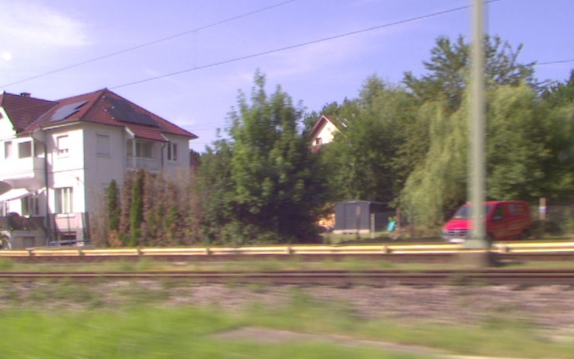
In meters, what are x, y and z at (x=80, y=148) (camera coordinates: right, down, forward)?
(-14.32, -1.95, 46.89)

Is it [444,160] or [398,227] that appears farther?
[398,227]

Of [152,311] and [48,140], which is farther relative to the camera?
[48,140]

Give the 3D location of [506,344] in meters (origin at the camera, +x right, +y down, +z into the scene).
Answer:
(2.25, 1.62, 6.48)

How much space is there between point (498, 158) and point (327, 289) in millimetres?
26396

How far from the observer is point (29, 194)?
51213 millimetres

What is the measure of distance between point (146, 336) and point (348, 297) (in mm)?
2992

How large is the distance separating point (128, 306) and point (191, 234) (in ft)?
72.7

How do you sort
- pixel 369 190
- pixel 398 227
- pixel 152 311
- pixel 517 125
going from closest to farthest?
pixel 152 311 < pixel 517 125 < pixel 398 227 < pixel 369 190

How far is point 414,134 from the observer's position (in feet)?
144

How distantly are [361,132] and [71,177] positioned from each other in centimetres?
2066

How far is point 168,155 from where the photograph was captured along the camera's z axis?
5255cm

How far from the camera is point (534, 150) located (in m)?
31.1

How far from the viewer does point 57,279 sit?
13229 millimetres

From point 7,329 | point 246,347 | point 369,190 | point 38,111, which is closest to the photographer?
point 246,347

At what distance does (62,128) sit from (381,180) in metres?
23.0

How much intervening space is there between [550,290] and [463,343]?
2.49 meters

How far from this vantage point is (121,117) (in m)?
49.5

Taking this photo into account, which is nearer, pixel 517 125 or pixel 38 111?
pixel 517 125

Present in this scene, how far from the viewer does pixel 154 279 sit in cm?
1189

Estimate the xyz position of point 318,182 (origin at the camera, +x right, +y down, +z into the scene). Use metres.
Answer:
(1.47, 0.15, 30.35)

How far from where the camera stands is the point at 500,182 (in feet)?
101

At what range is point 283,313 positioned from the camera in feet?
27.3
